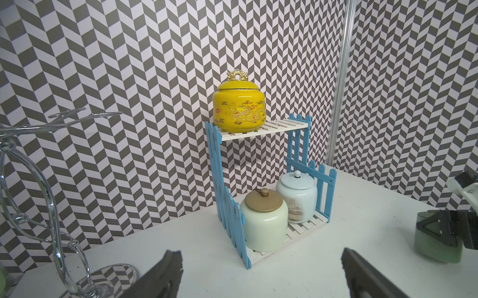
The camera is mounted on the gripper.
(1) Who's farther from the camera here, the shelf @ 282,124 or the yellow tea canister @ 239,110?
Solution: shelf
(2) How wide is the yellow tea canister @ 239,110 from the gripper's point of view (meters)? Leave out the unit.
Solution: 0.126
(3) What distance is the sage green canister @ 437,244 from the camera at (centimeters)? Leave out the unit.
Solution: 36.4
